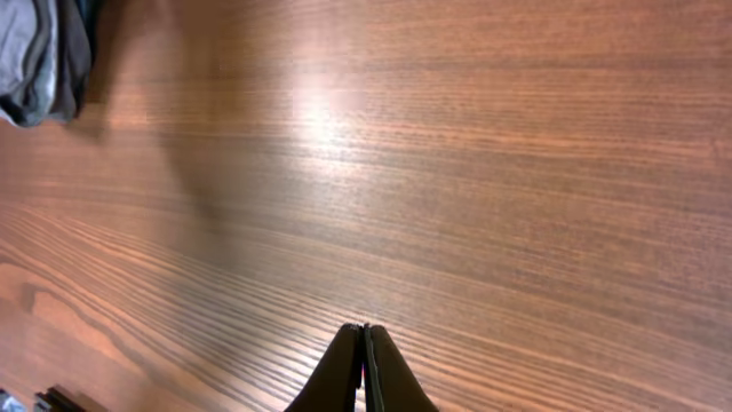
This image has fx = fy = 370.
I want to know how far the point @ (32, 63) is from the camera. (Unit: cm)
37.0
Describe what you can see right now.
I see a mostly bare brown wooden surface with visible grain and a bright reflection on it. A bit of grey fabric sits in the top left corner, and a dark object is partly visible in the bottom left corner. The black tips of my gripper show at the bottom.
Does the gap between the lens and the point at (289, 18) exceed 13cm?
yes
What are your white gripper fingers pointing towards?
My gripper fingers are black, and they point towards the wooden surface.
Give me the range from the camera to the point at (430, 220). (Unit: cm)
25.3
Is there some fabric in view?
Yes, part of a piece of fabric is visible in the top left corner.
